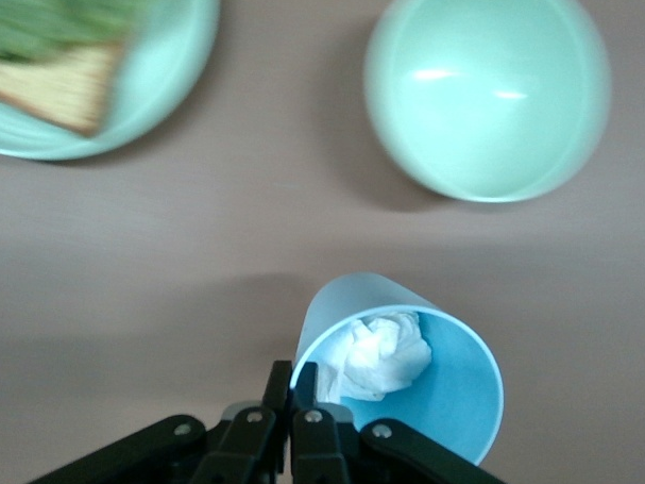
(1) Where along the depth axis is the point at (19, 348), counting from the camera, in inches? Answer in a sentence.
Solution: Looking through the camera, the point at (19, 348) is about 10.0 inches away.
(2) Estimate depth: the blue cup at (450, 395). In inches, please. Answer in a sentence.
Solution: The distance from the camera to the blue cup at (450, 395) is 6.6 inches.
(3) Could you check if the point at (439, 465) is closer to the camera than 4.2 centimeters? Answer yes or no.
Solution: No.
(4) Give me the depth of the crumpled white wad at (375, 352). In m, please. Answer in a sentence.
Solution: The range from the camera to the crumpled white wad at (375, 352) is 0.180 meters.
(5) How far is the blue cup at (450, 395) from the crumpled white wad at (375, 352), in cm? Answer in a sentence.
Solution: Measured in 3D, the distance from the blue cup at (450, 395) to the crumpled white wad at (375, 352) is 3.5 centimeters.
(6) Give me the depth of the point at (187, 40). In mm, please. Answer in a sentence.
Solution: From the lens, the point at (187, 40) is about 255 millimeters away.
